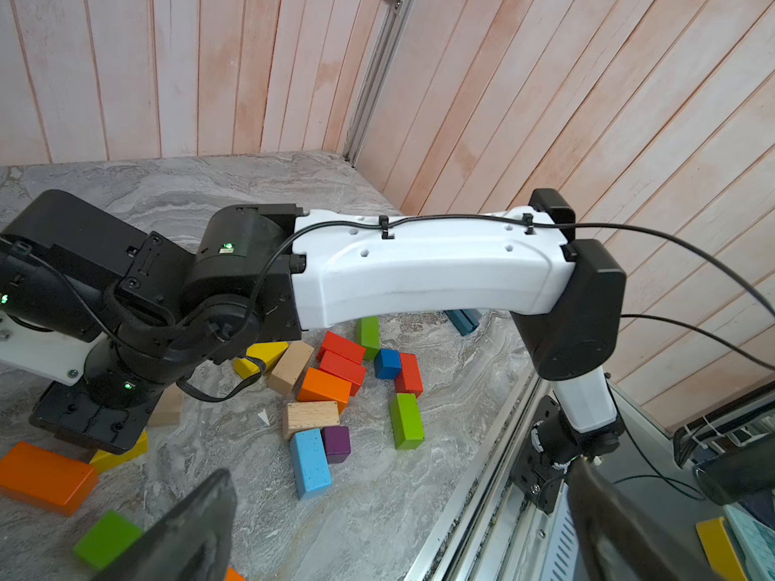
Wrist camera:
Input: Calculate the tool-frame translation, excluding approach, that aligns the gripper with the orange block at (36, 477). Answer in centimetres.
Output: 28.1 cm to the left; 15.1 cm down.
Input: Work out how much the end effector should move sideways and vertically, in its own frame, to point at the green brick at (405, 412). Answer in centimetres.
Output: 0.5 cm to the right; 24.3 cm down.
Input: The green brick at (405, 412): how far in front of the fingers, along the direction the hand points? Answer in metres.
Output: Around 0.257 m.
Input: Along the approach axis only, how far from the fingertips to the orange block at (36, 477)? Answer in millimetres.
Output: Around 107 mm.
